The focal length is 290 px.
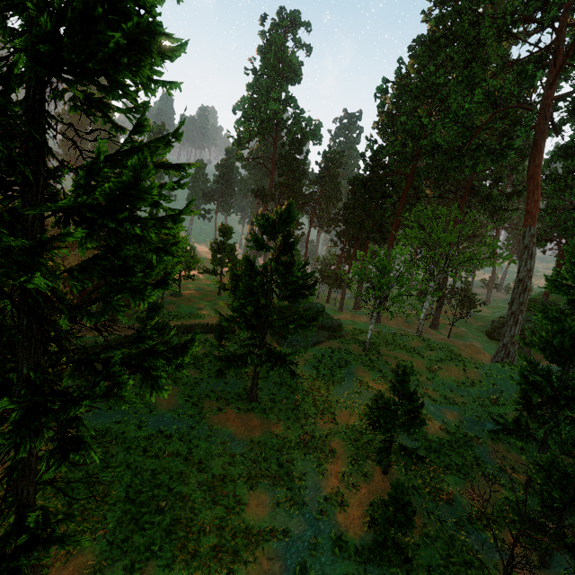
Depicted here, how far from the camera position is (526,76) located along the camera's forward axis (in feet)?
81.7

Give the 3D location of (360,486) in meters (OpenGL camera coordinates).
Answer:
(3.73, -10.13, -14.64)

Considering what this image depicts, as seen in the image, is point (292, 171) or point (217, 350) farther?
point (292, 171)

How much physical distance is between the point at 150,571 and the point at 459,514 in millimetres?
13531

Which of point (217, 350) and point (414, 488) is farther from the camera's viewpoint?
point (217, 350)

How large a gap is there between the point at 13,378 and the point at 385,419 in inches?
618

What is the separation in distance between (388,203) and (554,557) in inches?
1502

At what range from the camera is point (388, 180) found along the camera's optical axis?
138 ft

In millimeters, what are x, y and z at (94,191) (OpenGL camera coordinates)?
(-4001, 1986, -5969)

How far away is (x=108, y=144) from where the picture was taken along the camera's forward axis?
7431 centimetres

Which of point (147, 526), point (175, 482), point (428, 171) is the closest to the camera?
point (147, 526)

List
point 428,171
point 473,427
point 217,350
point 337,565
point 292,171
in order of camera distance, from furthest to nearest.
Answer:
point 292,171 > point 428,171 > point 473,427 > point 217,350 > point 337,565

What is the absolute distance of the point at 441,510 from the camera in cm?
1363

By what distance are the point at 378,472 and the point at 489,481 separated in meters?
6.42

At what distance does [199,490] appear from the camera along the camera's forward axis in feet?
46.3

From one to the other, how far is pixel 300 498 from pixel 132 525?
7521mm

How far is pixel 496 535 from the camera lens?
1278 centimetres

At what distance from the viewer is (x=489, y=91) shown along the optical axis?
1089 inches

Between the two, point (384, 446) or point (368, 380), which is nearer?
point (384, 446)

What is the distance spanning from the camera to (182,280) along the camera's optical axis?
184 ft

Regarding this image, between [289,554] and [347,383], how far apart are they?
12676mm

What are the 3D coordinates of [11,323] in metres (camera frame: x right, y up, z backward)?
(-9.37, -1.23, -9.75)

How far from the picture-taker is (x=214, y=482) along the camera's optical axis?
48.3ft
